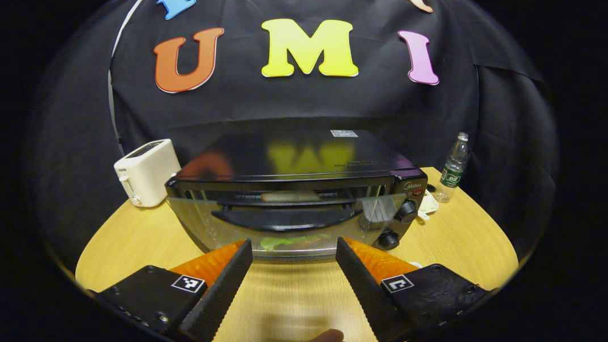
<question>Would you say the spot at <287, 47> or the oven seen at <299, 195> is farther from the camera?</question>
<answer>spot at <287, 47></answer>
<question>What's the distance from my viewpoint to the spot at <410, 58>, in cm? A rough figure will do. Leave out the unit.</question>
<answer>48</answer>
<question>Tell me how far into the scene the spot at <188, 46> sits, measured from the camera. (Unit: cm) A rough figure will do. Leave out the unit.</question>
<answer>40</answer>
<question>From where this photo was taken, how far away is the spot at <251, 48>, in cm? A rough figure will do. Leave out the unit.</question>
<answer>46</answer>
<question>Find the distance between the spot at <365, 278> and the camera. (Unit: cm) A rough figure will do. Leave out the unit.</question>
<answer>8</answer>
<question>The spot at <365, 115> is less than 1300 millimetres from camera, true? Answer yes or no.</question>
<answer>Yes</answer>
